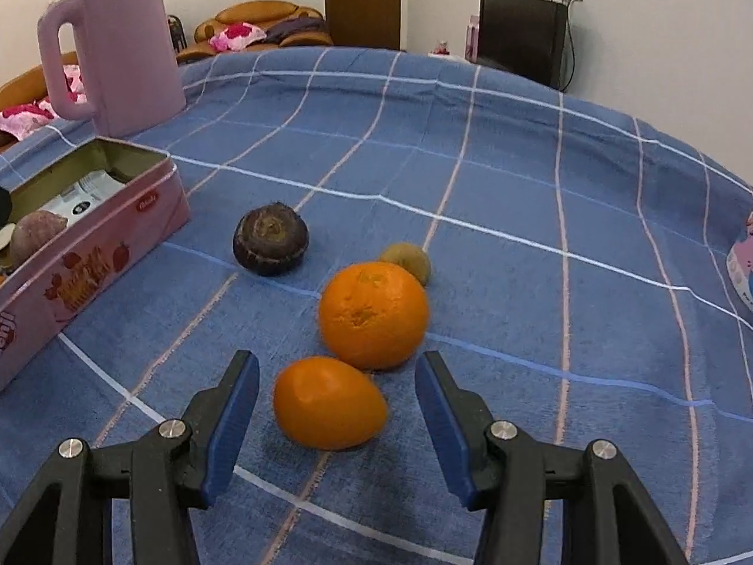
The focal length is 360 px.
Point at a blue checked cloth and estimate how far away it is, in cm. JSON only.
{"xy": [580, 233], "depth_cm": 21.2}
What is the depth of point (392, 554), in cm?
9.3
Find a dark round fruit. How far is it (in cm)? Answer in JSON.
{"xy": [270, 238], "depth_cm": 18.7}
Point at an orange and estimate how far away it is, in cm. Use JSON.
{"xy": [375, 307], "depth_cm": 13.4}
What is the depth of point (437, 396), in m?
0.09
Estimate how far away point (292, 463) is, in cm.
12.0
